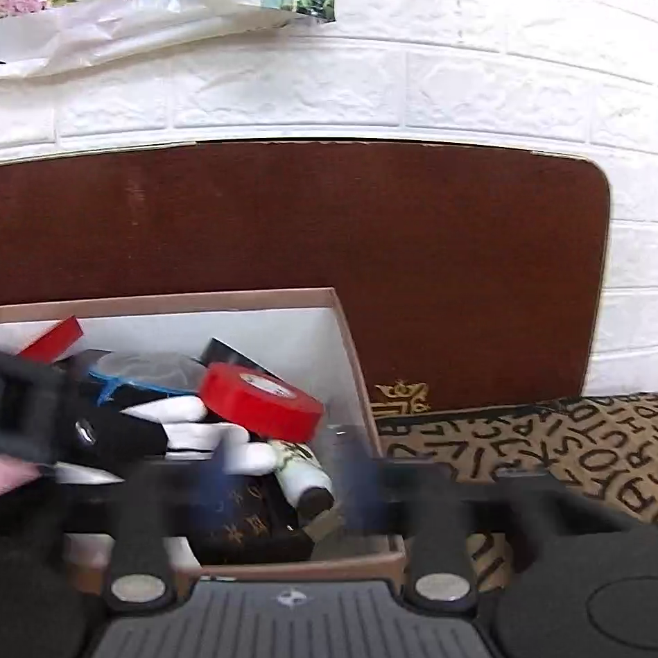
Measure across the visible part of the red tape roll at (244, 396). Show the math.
Actual span ≈ 7.0 cm
Opposite edges: (203, 380), (316, 427)
Apparent span = √((316 - 203)² + (427 - 380)²) = 122 px
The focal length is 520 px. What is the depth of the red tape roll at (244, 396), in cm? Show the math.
Distance from the camera = focal length × actual span / apparent span = 520 × 7.0 / 122 = 29.8 cm
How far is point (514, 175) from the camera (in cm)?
39.5
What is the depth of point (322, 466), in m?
0.266
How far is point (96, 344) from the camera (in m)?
0.405
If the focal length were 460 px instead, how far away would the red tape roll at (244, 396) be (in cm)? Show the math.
Distance from the camera = focal length × actual span / apparent span = 460 × 7.0 / 122 = 26.4 cm
